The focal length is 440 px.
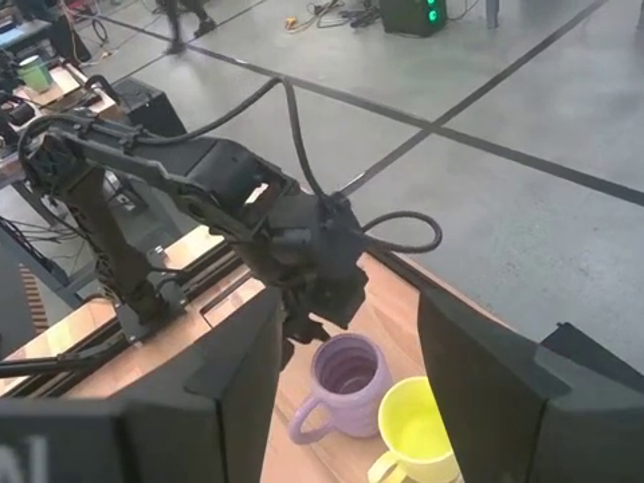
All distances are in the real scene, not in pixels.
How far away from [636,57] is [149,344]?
3.096m

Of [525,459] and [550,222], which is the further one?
[550,222]

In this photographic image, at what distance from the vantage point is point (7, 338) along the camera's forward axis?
2.235 metres

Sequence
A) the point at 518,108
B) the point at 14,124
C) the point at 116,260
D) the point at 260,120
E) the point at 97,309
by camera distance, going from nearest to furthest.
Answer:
the point at 116,260 → the point at 97,309 → the point at 14,124 → the point at 518,108 → the point at 260,120

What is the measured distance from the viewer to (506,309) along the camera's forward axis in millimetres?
1653

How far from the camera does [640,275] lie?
159.4 cm

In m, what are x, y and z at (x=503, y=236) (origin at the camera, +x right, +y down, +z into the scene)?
(0.793, -0.021, 1.908)

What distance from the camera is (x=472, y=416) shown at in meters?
0.079

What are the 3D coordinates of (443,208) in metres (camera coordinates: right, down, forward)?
(0.594, -0.162, 2.142)

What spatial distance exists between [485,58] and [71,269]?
118.42 inches

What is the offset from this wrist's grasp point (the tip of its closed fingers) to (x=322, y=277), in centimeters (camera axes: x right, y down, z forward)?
(-0.8, 1.7, 32.2)

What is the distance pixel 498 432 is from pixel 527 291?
1787 millimetres

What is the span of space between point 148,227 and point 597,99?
103.09 inches

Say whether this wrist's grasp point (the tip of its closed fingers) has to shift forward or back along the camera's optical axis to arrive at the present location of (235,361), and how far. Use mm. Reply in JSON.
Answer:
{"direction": "back", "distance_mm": 42}

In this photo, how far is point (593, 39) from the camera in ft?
9.360

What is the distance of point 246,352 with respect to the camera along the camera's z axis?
0.071m

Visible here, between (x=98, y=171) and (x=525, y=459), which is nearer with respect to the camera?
(x=525, y=459)

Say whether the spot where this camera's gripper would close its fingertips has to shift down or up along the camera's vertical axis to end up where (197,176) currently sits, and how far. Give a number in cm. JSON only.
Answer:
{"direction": "up", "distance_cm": 7.7}

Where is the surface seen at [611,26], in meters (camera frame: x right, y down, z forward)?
(1.937, -1.443, 2.914)

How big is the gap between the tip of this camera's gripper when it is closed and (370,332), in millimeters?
597

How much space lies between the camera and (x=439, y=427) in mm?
473

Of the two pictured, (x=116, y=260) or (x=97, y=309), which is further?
(x=97, y=309)

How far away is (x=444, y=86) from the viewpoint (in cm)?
298.4

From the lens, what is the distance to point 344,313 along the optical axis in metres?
0.457

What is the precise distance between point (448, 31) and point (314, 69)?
116.1 centimetres

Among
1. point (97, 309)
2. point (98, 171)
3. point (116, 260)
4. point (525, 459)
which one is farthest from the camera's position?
point (97, 309)

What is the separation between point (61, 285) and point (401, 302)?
2073 millimetres
